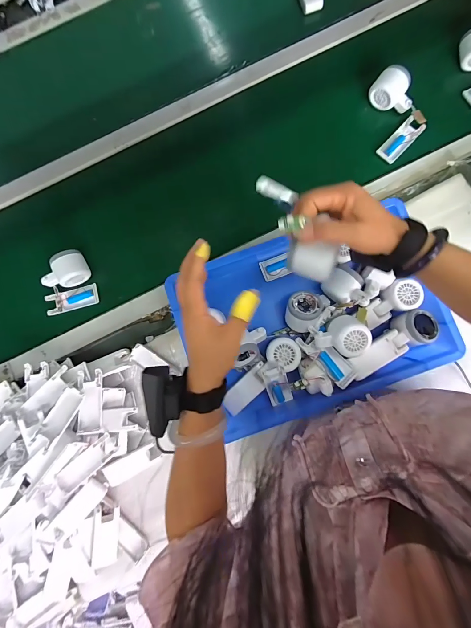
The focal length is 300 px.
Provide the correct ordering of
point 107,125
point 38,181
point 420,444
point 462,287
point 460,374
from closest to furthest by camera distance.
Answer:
point 420,444
point 462,287
point 460,374
point 38,181
point 107,125

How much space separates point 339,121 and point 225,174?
0.31 m

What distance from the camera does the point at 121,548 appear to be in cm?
57.2

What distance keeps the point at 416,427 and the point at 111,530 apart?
1.770 feet

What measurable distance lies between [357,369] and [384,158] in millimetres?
417

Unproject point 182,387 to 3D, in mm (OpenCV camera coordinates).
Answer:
(-59, 80, 348)

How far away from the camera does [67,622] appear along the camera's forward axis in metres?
0.73

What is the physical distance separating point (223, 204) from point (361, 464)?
2.324 feet

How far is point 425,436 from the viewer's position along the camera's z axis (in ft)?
0.96

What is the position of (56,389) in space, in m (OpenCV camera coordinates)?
(-0.318, 0.131, 0.562)

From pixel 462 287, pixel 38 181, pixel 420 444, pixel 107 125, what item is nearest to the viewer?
pixel 420 444

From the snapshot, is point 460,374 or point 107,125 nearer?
point 460,374

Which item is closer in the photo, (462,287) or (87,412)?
(462,287)

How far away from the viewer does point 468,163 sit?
545 millimetres

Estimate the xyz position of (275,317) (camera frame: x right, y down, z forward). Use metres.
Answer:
(0.084, 0.004, 0.624)

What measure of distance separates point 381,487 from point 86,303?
56.6 centimetres

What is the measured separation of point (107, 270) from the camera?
28.81 inches

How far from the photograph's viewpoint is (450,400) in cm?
29.5

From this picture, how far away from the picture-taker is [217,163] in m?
0.78

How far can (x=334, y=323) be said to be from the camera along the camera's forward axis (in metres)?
0.51

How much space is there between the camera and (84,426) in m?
0.55

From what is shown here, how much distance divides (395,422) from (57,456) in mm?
516

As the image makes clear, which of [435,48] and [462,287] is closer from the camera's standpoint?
[462,287]
